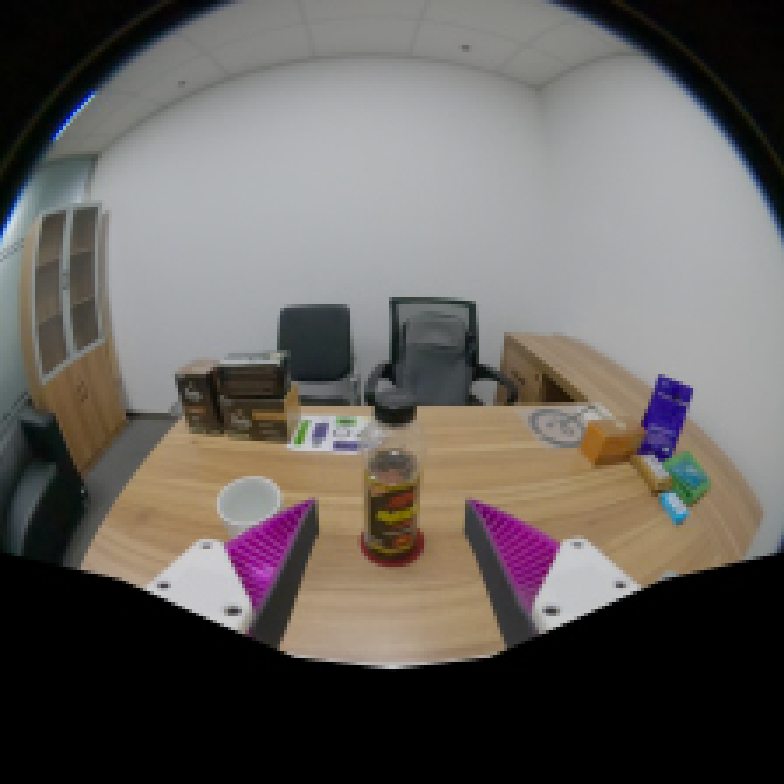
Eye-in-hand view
<question>Compute the position of the bottle relative to the camera in mm. Axis convention: x right, y up, z backward.</question>
<answer>0, -51, -278</answer>
<question>Give three numbers, x, y, z, in mm: the position of the white cup relative to the camera, with axes x right, y up, z backward.</question>
<answer>-202, -154, -365</answer>
